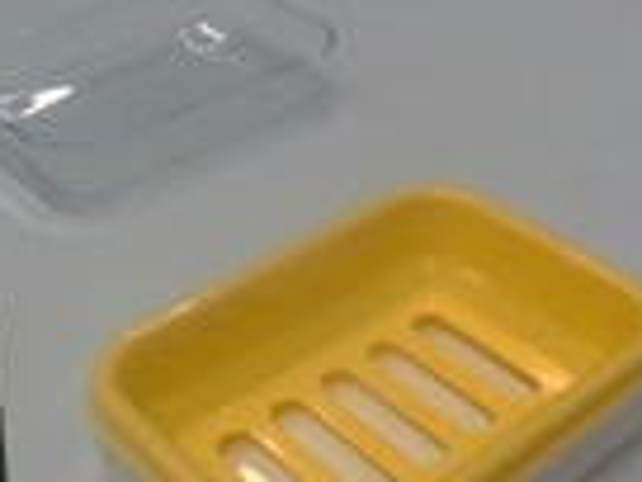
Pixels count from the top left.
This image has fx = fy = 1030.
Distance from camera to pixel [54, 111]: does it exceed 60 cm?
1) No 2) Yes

1)

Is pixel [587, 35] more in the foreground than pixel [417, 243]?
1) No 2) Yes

1)

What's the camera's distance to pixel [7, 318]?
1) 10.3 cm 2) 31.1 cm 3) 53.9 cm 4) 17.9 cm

2)

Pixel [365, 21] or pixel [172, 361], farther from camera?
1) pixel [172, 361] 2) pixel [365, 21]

2)

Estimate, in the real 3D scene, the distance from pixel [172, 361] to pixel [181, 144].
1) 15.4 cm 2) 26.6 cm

1)

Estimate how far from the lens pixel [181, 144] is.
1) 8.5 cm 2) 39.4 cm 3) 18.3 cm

2)

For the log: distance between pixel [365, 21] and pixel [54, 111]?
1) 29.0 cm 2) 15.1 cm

2)

